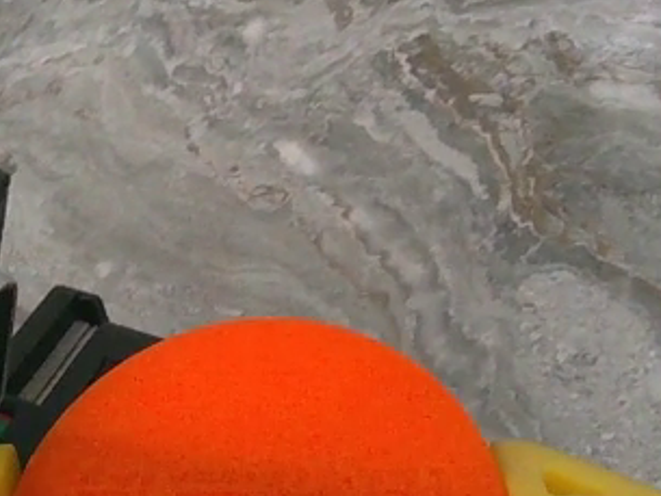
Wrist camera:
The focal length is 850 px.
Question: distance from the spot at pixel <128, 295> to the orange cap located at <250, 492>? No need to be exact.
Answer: 347 millimeters.

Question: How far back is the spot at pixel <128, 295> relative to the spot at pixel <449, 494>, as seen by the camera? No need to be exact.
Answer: 333 millimeters.

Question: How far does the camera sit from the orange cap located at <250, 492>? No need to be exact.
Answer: 80 millimeters.

